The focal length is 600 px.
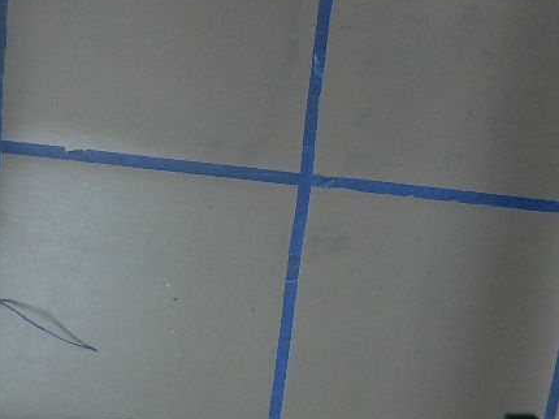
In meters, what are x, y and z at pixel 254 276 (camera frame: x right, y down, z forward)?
(-0.021, 0.055, 0.498)

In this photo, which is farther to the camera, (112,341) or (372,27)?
(112,341)

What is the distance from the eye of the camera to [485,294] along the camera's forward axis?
50.9cm

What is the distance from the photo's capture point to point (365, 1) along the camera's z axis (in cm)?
46.7

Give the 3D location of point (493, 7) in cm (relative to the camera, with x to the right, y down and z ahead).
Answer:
(16.5, -15.7, 47.1)

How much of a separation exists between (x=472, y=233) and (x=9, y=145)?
0.378 metres

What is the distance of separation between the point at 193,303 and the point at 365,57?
24.2 centimetres

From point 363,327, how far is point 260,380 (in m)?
0.098

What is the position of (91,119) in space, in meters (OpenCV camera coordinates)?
(-0.147, -0.071, 0.472)

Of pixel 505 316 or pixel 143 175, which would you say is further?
pixel 505 316

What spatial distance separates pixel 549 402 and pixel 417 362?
0.123 meters

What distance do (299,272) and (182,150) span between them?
5.42 inches

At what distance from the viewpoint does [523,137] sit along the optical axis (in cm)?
48.9

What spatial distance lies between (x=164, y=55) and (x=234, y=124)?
2.96 inches

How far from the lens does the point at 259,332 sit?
50.6 cm

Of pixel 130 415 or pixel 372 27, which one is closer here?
pixel 372 27

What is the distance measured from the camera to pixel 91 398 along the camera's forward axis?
509 millimetres

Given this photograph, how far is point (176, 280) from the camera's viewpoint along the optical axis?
1.625ft

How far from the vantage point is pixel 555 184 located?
0.496 meters

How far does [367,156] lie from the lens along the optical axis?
1.594 feet

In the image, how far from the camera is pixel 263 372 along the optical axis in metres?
0.512
